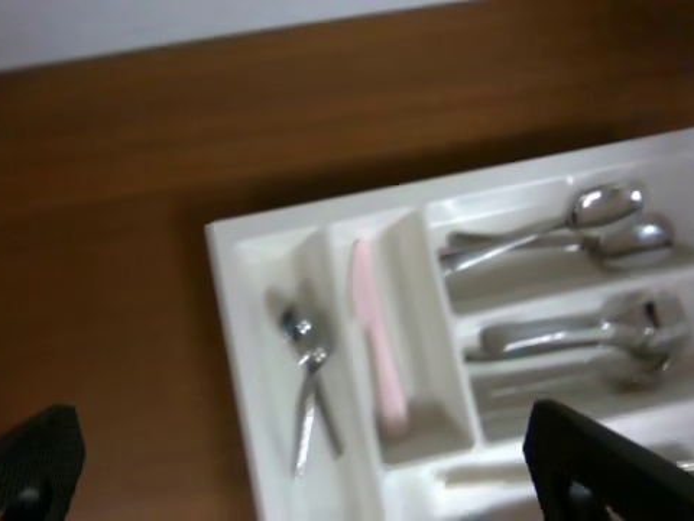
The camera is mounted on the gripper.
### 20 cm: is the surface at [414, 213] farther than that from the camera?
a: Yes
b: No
a

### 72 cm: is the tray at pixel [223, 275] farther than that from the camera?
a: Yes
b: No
b

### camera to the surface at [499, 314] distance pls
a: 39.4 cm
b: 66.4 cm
a

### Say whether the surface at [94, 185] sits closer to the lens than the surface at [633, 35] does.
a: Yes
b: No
a

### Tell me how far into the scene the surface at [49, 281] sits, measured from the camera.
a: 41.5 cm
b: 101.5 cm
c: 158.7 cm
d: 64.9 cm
a

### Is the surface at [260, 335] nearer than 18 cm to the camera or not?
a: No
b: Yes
a

